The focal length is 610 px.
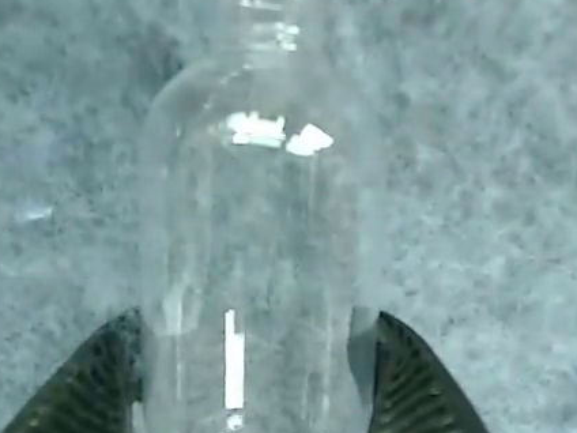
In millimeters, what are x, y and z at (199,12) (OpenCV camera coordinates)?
(-17, -38, 115)

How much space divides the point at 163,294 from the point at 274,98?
0.141 feet

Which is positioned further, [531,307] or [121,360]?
[531,307]

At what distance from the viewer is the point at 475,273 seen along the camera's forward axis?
5.06 inches

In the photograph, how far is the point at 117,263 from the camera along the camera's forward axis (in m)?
0.126

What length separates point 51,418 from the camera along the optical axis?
8.8 centimetres

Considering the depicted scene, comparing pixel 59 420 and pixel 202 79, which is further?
pixel 202 79

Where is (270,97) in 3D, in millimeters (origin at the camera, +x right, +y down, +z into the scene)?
(-3, -21, 108)

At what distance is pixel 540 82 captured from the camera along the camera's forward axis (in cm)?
11.9

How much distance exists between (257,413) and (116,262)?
4.2 centimetres

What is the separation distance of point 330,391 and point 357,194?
3.9cm

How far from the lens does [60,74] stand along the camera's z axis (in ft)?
0.386

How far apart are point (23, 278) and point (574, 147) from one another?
11.4 centimetres

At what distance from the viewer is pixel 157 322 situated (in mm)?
118

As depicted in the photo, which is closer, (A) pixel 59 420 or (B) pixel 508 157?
(A) pixel 59 420

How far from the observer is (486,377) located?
0.134 metres

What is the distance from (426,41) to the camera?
11.7 centimetres
